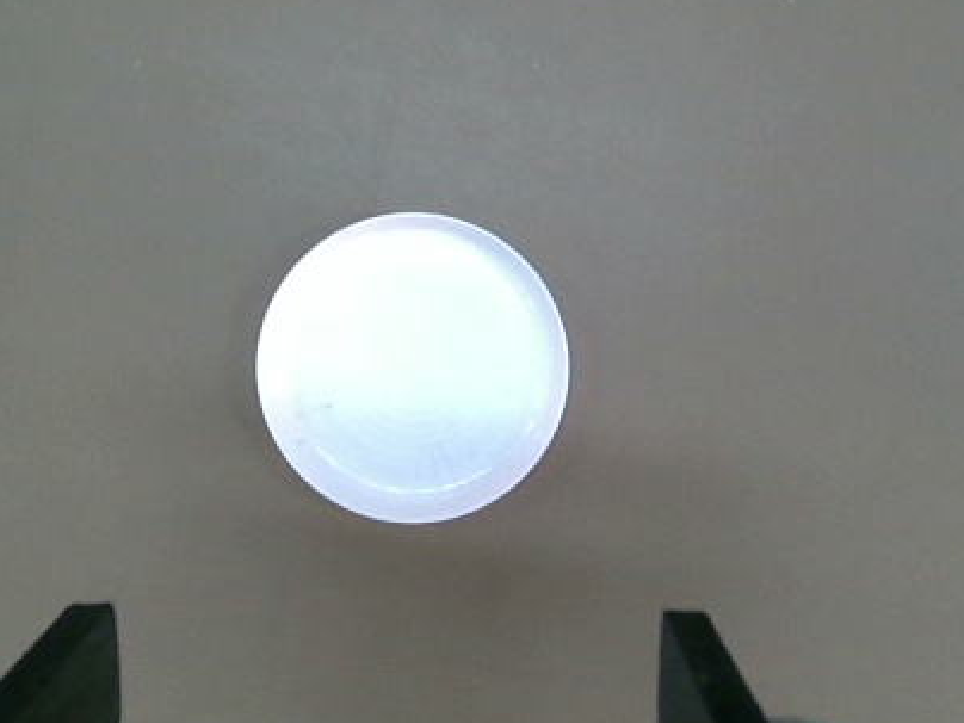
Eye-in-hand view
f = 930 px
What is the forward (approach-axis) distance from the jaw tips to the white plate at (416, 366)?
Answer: 399 millimeters
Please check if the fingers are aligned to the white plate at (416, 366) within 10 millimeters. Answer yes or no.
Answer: No
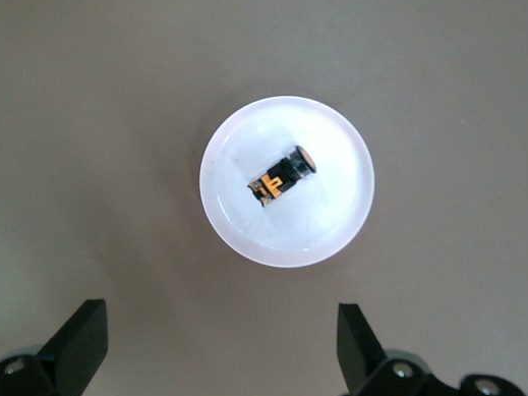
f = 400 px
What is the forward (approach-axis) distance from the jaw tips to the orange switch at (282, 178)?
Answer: 239 millimeters
